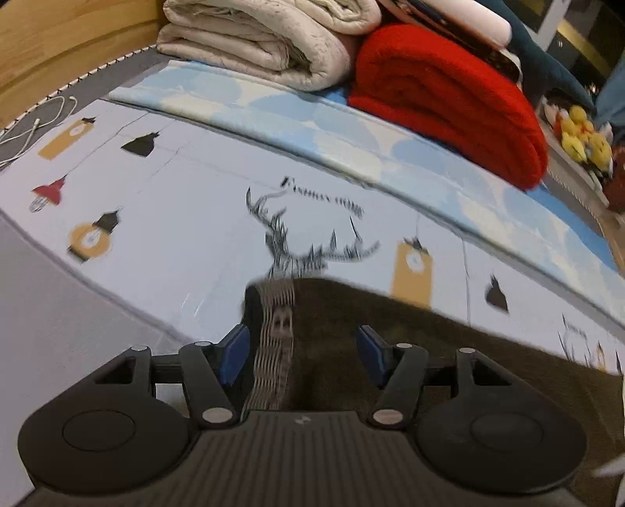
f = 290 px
Query: Tell me the distance from the camera to point [390, 248].
(a) 152.9 centimetres
(b) 19.2 centimetres
(c) 38.4 centimetres
(d) 76.6 centimetres
Result: (c)
Query: Nearer to camera: point [389, 55], or point [364, 282]?
(a) point [389, 55]
(b) point [364, 282]
Result: (b)
Query: Can you tell if point [303, 223] is more than 70 centimetres away from the camera?
(a) Yes
(b) No
Result: (b)
Query: Point [290, 216] is how far from the camera?
(a) 36.9 centimetres
(b) 66.3 centimetres
Result: (a)
Query: Let me know whether point [415, 280] is farther from the camera than 30 centimetres.
(a) Yes
(b) No
Result: (a)
Query: What's the length of the vector from point [415, 280] to point [290, 216]?
(a) 18.3 centimetres
(b) 39.3 centimetres
(c) 57.4 centimetres
(d) 26.8 centimetres
Result: (a)
